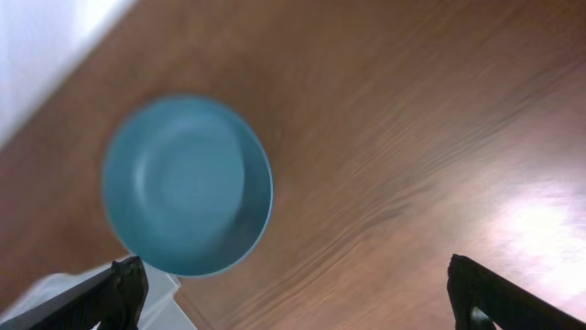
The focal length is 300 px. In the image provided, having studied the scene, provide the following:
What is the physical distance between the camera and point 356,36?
0.356m

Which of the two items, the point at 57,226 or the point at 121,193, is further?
the point at 57,226

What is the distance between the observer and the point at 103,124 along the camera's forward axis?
0.405m

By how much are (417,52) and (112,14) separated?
381 mm

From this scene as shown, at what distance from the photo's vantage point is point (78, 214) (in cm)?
41.5

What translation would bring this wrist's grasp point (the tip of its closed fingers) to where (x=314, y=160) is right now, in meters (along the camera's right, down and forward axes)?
(0.030, -0.038, 0.272)

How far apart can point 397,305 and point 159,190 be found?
33.5 cm

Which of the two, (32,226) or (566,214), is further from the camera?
(32,226)

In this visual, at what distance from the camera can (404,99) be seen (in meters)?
0.350

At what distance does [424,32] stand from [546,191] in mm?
227

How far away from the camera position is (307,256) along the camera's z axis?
0.373 m

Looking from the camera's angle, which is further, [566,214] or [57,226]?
[57,226]

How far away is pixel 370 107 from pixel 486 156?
144 millimetres

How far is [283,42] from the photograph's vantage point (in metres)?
0.368

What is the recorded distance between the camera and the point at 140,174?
1.280 ft

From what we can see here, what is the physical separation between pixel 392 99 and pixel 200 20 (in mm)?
263

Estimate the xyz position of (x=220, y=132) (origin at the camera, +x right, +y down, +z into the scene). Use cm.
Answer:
(-9.0, -4.0, 38.1)

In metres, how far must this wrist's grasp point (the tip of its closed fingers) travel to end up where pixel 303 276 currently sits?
0.299

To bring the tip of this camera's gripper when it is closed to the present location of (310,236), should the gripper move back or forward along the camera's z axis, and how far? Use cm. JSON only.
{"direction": "forward", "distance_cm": 27.6}

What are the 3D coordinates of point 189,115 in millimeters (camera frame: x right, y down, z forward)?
(-126, -61, 374)

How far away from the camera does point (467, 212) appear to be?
34.5cm

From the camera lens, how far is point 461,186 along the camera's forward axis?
0.345 meters

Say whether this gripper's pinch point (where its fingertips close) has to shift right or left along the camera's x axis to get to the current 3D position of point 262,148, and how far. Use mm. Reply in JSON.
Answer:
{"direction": "left", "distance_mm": 34}

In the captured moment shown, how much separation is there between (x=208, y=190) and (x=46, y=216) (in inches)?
9.86

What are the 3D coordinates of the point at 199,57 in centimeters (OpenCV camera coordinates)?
(-11.8, -13.8, 38.4)
